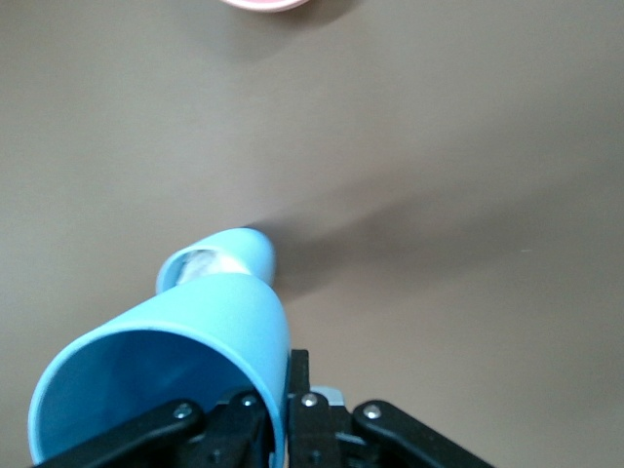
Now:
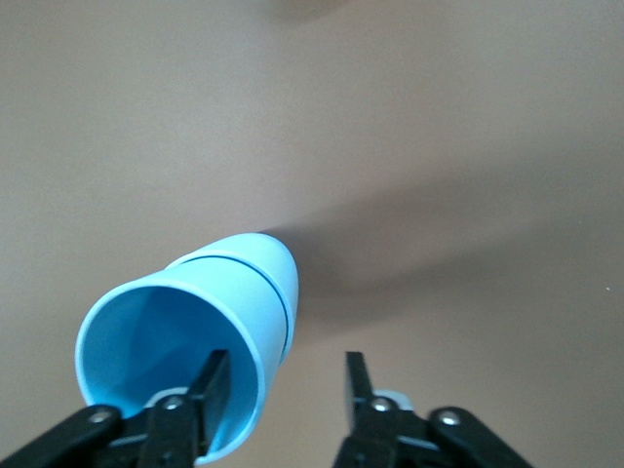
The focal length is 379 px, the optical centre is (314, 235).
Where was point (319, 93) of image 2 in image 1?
[278, 113]
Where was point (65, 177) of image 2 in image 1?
[92, 196]
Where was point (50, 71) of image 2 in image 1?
[71, 115]
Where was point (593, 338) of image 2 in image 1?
[518, 290]
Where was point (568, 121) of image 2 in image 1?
[479, 118]
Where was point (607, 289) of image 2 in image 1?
[525, 250]
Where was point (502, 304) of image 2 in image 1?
[442, 269]
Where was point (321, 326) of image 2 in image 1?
[300, 296]
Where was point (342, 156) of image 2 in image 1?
[302, 161]
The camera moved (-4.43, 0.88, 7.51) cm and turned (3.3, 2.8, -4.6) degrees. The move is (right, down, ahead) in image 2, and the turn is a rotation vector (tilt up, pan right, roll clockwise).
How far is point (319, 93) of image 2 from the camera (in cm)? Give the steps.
Same point in image 1: (278, 113)
Lens distortion: small
Corrected for the turn = (278, 113) rotated by (-3.3, -2.8, 4.6) degrees = (269, 133)
Parallax in x = 269 − 319 = -50 px
Pixels from centre = 269 − 314 = -45 px
Depth = (focal length × move right − pixels from centre × move ahead) ÷ parallax = (379 × (-4.43) − (-45) × 7.51) ÷ (-50) = (-1678.97 − (-337.95)) ÷ (-50) = -1341.02 ÷ (-50) = 26.8 cm
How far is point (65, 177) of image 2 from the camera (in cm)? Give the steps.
Same point in image 1: (92, 196)
Lens distortion: small
Corrected for the turn = (92, 196) rotated by (-3.3, -2.8, 4.6) degrees = (71, 198)
Parallax in y = 198 − 177 = 21 px
Pixels from centre = 198 − 235 = -37 px
Depth = (focal length × move down − pixels from centre × move ahead) ÷ parallax = (379 × 0.88 − (-37) × 7.51) ÷ 21 = (333.52 − (-277.87)) ÷ 21 = 611.39 ÷ 21 = 29.1 cm
